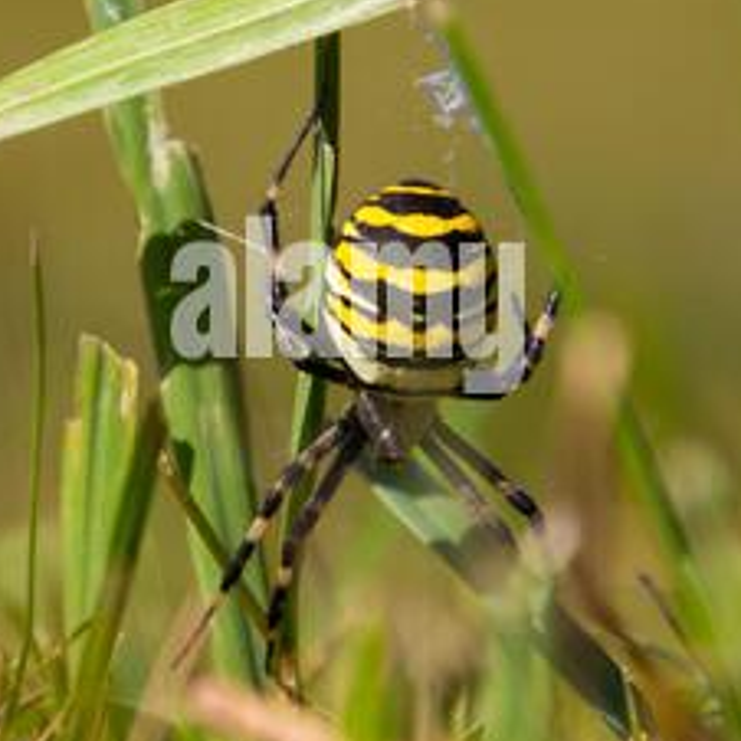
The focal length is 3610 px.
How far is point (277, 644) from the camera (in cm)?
22.9
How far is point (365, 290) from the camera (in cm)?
24.4
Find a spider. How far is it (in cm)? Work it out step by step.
Position in the image: (391, 362)
Edge pixels: (267, 670), (437, 185)
Span in the image = sqrt((437 - 267)^2 + (670 - 185)^2) = 514 px
True span: about 3.6 cm
Depth = focal length * true span / span in the image = 3610 * 3.6 / 514 = 25.3 cm
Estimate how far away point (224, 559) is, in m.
0.230
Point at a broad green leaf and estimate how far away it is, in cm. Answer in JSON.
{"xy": [57, 100], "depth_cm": 22.6}
